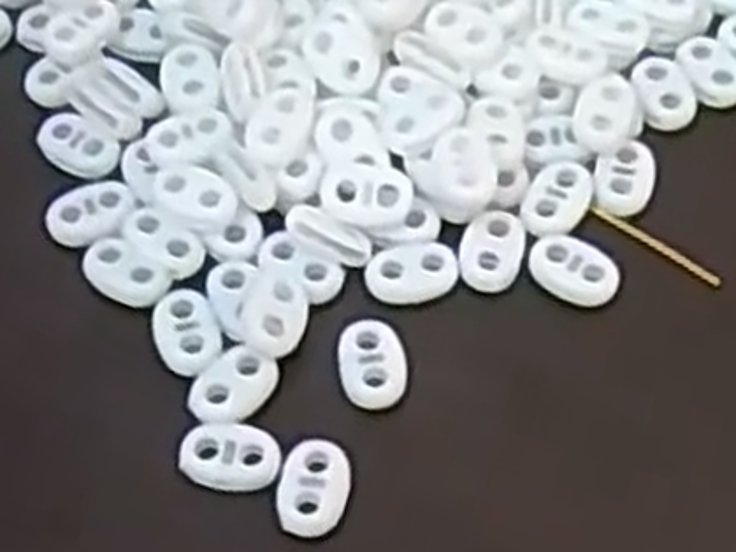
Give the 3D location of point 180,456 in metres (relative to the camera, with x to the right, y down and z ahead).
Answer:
(-0.042, 0.041, 0.313)

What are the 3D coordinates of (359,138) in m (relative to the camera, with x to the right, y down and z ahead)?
(-0.002, -0.034, 0.349)

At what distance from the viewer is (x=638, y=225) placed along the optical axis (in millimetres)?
353

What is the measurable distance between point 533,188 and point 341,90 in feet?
0.181

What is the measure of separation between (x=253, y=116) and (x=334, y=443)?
0.087m

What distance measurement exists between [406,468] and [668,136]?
11.9 centimetres

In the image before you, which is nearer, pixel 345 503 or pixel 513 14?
pixel 345 503

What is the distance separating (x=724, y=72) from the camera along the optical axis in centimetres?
37.8

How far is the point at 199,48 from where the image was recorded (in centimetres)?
36.9

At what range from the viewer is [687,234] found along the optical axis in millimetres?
352

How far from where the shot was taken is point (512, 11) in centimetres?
37.4

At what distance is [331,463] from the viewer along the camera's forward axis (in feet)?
1.027

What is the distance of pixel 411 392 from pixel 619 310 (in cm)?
5.6

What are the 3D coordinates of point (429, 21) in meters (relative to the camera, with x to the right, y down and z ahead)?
(0.016, -0.066, 0.370)

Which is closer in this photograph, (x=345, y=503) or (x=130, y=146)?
(x=345, y=503)

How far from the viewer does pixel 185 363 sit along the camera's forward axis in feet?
1.072

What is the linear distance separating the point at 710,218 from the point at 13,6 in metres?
0.194

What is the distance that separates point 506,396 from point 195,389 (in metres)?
0.073

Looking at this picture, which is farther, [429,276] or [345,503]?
[429,276]

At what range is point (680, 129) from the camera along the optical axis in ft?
1.213

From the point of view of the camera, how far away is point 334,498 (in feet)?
1.014
